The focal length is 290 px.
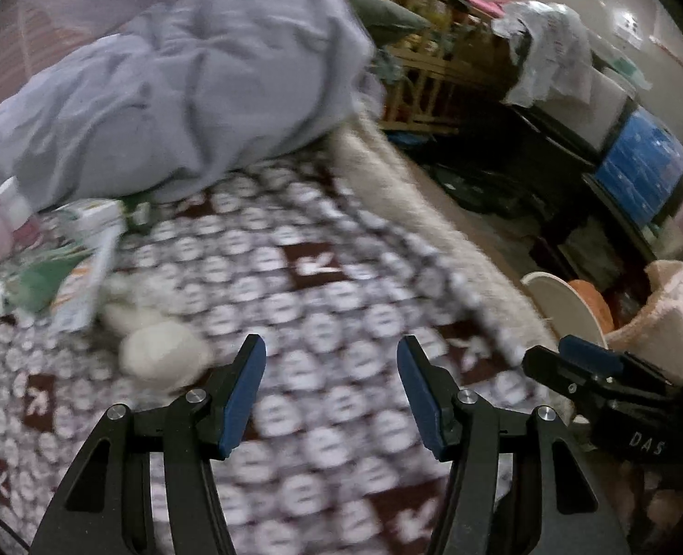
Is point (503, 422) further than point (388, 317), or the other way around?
point (388, 317)

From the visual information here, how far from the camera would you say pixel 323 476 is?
0.467 ft

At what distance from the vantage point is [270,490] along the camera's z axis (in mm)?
133

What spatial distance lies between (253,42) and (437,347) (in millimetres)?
322

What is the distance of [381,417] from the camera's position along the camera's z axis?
17.3 centimetres

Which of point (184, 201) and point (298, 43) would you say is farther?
point (184, 201)

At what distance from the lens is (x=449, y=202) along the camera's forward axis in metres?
0.331

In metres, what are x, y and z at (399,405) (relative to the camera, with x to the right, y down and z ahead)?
(0.041, 0.087, 0.179)

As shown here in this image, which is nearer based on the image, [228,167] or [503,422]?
[503,422]

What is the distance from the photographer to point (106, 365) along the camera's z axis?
6.68 inches

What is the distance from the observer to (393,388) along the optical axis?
187mm

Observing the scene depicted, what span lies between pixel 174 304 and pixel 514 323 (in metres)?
0.282

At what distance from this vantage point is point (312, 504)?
12.9 cm

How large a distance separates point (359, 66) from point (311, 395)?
30.8 cm

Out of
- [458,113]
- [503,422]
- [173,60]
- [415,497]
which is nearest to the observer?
[503,422]

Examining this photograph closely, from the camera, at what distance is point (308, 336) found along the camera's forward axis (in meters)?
0.202

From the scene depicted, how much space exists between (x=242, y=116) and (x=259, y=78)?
0.139 feet

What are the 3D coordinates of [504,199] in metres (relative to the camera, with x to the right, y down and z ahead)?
(0.778, -0.364, 1.159)

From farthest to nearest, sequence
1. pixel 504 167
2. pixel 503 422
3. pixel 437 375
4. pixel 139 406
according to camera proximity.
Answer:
pixel 504 167 → pixel 139 406 → pixel 437 375 → pixel 503 422

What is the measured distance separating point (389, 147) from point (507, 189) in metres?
1.218

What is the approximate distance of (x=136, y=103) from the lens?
0.666 feet

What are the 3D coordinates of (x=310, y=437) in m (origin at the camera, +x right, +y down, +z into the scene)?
(-0.019, 0.100, 0.157)

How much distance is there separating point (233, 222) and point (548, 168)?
1456 millimetres
